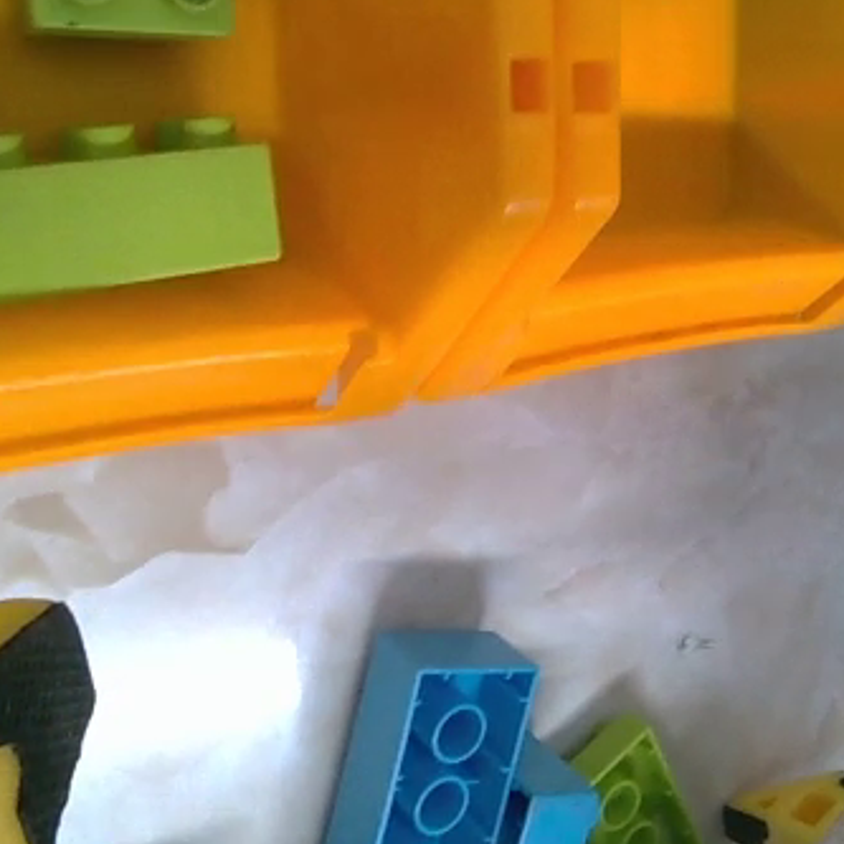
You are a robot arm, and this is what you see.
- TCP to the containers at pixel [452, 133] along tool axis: 0.066 m.
